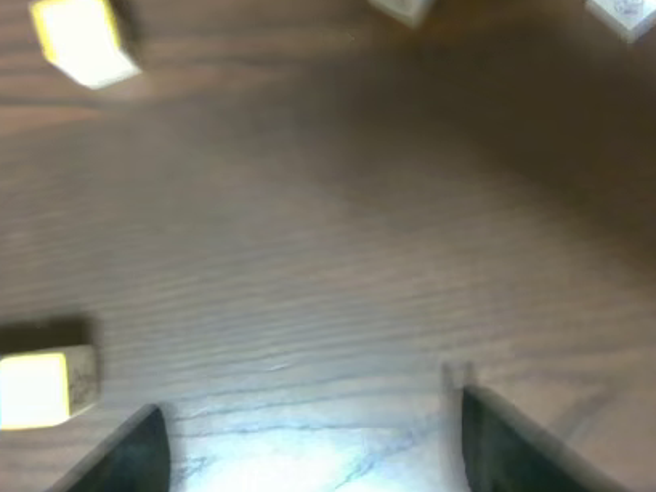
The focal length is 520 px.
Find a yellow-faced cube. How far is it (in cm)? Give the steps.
Location: (47, 382)
Endpoints: (43, 351), (51, 425)
Span in the image = sqrt((51 - 43)^2 + (425 - 351)^2) = 74 px
Physical span ≈ 3.2 cm
Distance from the camera = focal length * physical span / span in the image = 520 * 3.2 / 74 = 22.5 cm
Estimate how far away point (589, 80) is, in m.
0.25
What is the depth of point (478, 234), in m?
0.25
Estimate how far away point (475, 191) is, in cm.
25.3
